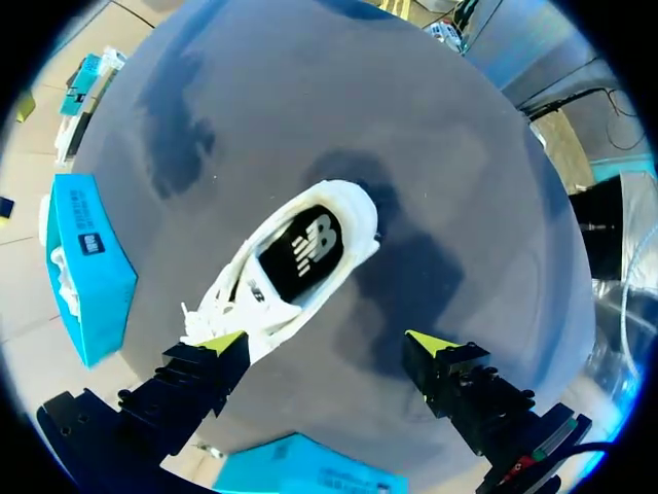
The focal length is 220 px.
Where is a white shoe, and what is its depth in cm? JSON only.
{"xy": [298, 257], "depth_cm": 20.4}
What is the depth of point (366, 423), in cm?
27.4
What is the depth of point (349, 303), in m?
0.249
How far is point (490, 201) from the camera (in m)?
0.214
